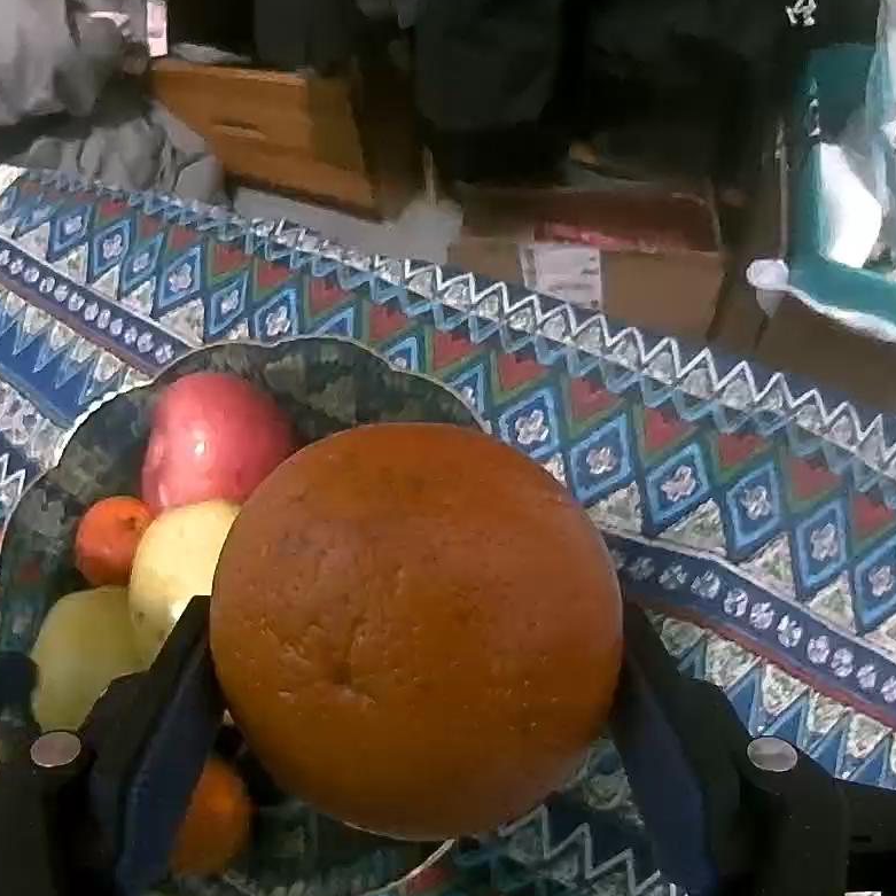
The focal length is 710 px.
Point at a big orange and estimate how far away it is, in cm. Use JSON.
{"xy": [414, 597], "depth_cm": 8.4}
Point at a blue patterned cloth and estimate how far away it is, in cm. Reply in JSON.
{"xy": [886, 597], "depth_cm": 24.6}
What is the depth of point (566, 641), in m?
0.087
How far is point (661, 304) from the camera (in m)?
0.645
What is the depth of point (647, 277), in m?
0.634
